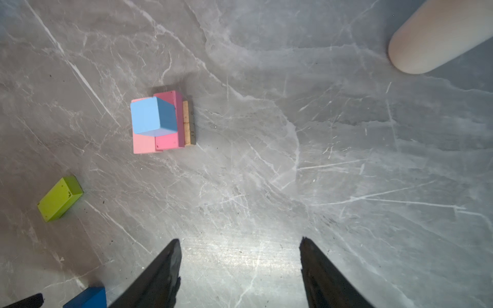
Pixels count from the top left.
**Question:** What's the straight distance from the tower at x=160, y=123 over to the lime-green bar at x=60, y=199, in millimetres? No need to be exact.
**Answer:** 210

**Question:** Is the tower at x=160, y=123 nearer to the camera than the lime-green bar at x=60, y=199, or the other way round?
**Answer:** tower

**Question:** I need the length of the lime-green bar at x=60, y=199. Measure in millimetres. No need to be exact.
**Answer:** 66

